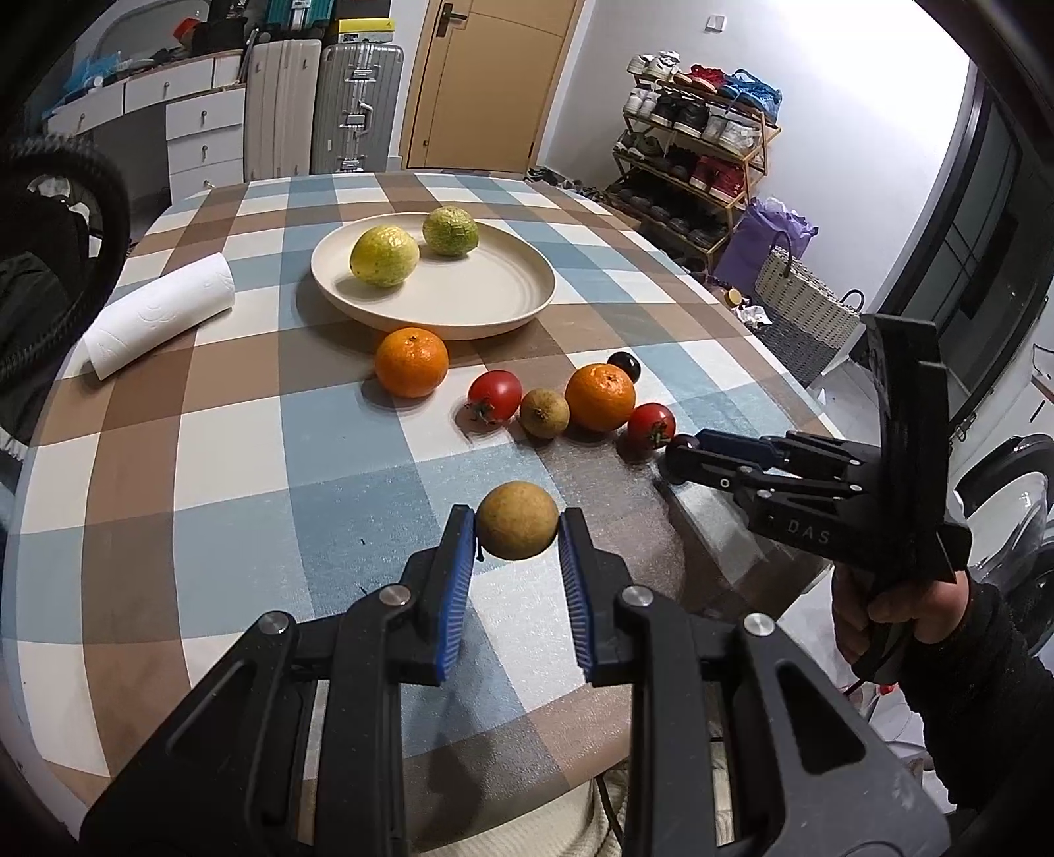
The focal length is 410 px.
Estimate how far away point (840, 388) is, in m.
1.478
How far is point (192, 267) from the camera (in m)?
0.206
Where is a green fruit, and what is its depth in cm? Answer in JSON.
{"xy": [386, 254], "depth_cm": 26.1}
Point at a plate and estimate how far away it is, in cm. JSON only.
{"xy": [485, 293], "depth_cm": 32.4}
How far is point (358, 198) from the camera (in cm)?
43.7
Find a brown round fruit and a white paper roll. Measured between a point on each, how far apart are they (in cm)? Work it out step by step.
Brown round fruit: at (518, 516), depth ≈ 11.6 cm
White paper roll: at (188, 296), depth ≈ 20.2 cm
Difference across the image ≈ 25.2 cm
Depth difference = 20.2 − 11.6 = 8.6 cm
Total distance = √(difference across the image² + depth difference²) = √(25.2² + 8.6²) = 26.6 cm
